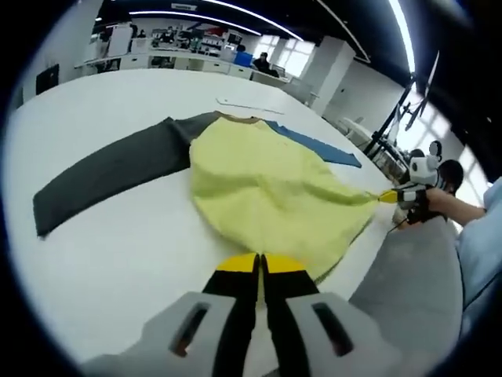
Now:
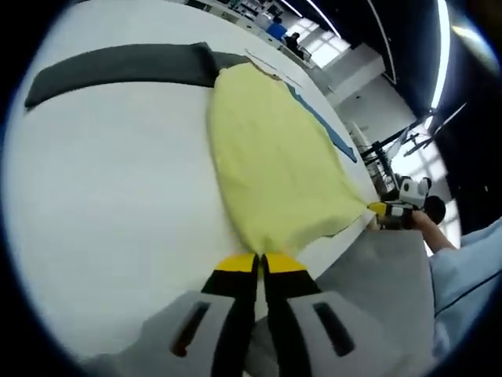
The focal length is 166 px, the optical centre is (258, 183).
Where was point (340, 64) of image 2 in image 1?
[314, 65]
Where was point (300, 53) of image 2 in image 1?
[273, 72]
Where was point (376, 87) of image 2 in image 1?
[355, 73]
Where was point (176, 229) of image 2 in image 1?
hidden
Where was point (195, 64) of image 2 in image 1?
[168, 148]
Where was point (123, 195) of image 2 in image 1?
[149, 298]
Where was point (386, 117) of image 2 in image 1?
[375, 98]
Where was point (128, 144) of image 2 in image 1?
[137, 257]
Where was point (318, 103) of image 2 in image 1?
[303, 124]
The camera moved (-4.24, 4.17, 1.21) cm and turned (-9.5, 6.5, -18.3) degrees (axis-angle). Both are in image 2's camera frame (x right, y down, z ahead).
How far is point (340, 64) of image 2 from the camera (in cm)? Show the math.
In image 1: (314, 65)
Lens distortion: too large to triangulate
Depth ≈ 313.5 cm
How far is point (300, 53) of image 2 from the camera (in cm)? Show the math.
In image 1: (273, 72)
Lens distortion: too large to triangulate
Depth ≈ 218.0 cm
